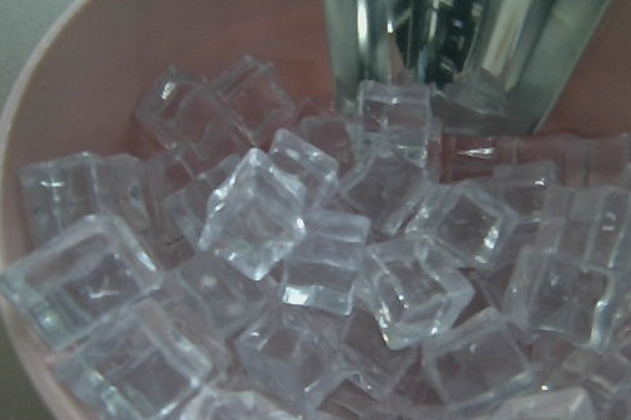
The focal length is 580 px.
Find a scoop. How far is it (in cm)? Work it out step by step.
Position in the image: (486, 15)
Edges: (328, 31), (592, 31)
Span in the image = 592 - 328 = 264 px
Physical span ≈ 7.6 cm
Distance from the camera = focal length * physical span / span in the image = 580 * 7.6 / 264 = 16.7 cm
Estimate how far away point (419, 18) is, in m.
0.17
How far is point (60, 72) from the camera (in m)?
0.17
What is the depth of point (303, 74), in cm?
23.5
